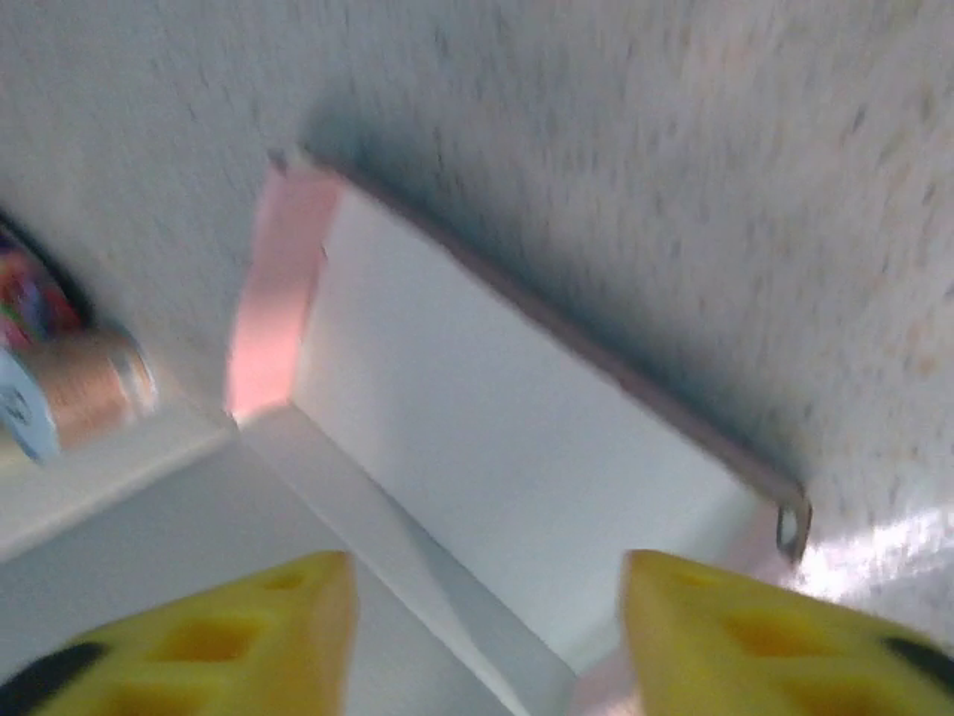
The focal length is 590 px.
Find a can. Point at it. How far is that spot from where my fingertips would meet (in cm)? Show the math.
Where the fingertips would meet: at (487, 580), depth ≈ 9.3 cm
Can: at (70, 388), depth ≈ 33.4 cm
Forward = object depth - fingertip depth = 33.4 - 9.3 = 24.1 cm
Right of the fingertips ≈ -23.8 cm
Down from the fingertips ≈ -2.0 cm
Distance = √(forward² + right² + down²) = √(24.1² + (-23.8)² + (-2.0)²) = 33.9 cm
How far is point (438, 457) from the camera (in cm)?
25.1
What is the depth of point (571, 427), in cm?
20.9
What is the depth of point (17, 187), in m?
0.403
